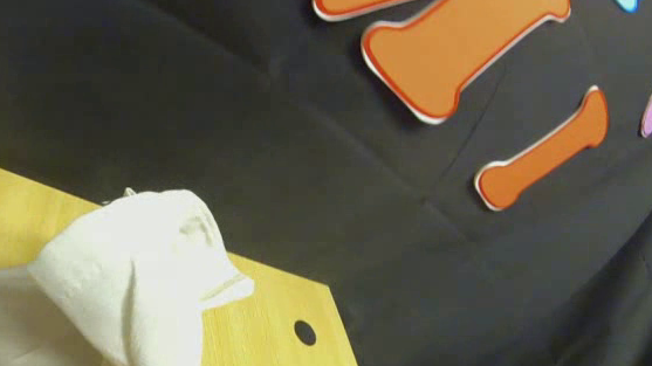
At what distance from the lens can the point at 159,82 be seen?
32.2 cm

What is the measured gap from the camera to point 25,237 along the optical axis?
1.095ft

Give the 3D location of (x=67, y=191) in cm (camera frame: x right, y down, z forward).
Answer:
(-32.1, 0.6, 38.9)

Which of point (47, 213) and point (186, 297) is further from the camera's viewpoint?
point (47, 213)

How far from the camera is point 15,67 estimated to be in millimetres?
250

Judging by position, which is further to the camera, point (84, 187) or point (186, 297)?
point (84, 187)

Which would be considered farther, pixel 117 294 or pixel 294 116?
pixel 294 116

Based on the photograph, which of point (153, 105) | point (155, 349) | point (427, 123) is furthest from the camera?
point (427, 123)

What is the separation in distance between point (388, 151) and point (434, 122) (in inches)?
2.94

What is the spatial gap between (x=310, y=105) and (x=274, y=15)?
0.118 meters

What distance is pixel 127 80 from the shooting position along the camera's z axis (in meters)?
0.309

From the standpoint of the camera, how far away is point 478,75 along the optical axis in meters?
0.411

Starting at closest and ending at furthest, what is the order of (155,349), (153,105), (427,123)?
(155,349) < (153,105) < (427,123)

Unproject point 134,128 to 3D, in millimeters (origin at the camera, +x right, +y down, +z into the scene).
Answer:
(-195, -70, 351)

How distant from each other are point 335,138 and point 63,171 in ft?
1.076

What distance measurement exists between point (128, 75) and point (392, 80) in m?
0.269

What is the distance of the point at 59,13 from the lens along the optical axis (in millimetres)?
234

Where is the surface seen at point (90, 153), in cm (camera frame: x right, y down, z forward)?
(-25.7, -4.4, 35.7)

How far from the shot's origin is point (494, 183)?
0.557 metres

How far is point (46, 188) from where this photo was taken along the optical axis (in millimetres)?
403

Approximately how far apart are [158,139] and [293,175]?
173 millimetres

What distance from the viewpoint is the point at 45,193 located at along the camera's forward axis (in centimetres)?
39.9

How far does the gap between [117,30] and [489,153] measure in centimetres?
49.9
